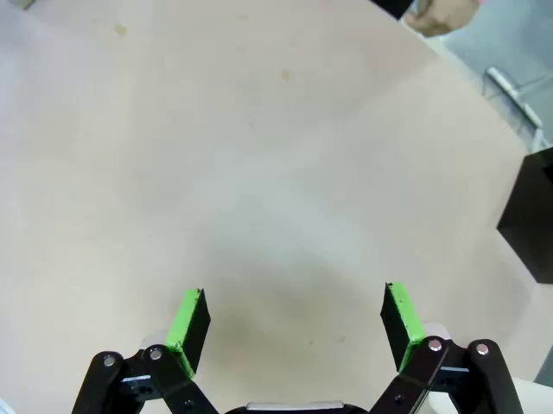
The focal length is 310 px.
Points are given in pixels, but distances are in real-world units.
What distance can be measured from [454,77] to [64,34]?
432mm

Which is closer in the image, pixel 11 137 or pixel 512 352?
pixel 11 137

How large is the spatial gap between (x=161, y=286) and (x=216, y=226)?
6.7 centimetres

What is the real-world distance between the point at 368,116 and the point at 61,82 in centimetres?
29.9

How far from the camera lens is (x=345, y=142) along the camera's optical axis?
264 millimetres

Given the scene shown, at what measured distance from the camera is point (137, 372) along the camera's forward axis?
8.6 cm

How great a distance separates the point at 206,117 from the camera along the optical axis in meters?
0.252

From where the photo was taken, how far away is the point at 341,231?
0.256 metres

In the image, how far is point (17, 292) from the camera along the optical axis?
21.6cm

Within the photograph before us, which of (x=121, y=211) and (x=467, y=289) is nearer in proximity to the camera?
(x=121, y=211)

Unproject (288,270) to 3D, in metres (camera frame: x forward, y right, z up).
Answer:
(0.248, 0.009, -0.045)

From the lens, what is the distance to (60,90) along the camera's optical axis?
0.238 meters

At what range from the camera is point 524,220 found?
0.785ft

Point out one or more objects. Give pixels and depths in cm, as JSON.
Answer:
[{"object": "black block", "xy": [531, 208], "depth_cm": 23.7}]

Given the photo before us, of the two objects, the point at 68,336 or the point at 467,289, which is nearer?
the point at 68,336

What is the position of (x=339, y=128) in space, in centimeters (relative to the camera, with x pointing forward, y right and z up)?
(26.4, 5.5, 7.5)

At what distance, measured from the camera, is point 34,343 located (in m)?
0.214

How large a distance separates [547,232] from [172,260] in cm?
33.4
